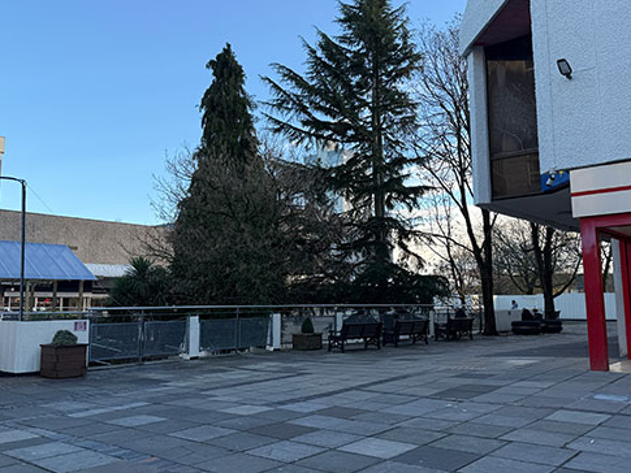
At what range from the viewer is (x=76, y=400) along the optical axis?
929 cm

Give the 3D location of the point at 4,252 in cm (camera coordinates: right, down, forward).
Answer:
(-1645, 86, 2950)

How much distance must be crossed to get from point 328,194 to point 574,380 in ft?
60.1

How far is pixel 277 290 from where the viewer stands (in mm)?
21500

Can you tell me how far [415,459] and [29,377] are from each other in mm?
9241

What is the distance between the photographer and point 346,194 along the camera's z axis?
2802 cm

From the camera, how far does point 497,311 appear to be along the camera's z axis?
99.1ft

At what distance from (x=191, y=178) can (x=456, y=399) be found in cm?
1679

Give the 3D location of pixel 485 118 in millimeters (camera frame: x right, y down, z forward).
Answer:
(5083, -3522, 17195)

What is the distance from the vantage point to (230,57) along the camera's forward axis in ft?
107

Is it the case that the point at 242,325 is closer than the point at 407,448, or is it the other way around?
the point at 407,448

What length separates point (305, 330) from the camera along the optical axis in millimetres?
18726

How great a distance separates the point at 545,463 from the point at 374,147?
23.2 m

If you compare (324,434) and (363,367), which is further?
(363,367)

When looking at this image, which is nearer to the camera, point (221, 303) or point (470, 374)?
point (470, 374)

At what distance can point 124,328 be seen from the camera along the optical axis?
13.7 m

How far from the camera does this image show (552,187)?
14.2m

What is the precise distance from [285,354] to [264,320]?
1.29 m

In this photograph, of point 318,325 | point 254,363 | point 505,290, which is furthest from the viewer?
point 505,290

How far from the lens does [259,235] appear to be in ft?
68.8

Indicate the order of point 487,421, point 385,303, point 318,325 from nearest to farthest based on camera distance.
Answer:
point 487,421, point 318,325, point 385,303

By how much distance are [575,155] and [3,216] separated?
159 ft

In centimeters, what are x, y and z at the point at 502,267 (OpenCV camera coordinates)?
(1531, 249, 4731)
